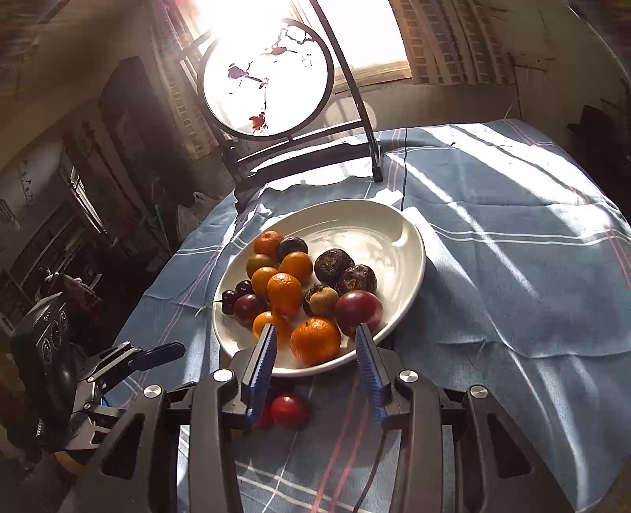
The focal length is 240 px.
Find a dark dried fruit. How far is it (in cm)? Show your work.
Location: (329, 266)
Edges: (318, 279), (345, 251)
Size in the image = √((345 − 318)² + (279 − 251)²) = 39 px
Real size ≈ 4.2 cm
Depth = focal length × real size / size in the image = 240 × 4.2 / 39 = 25.8 cm
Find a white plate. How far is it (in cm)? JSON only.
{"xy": [373, 232], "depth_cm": 30.4}
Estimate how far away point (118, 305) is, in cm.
224.5
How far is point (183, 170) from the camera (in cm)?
145.3
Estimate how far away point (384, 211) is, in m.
0.30
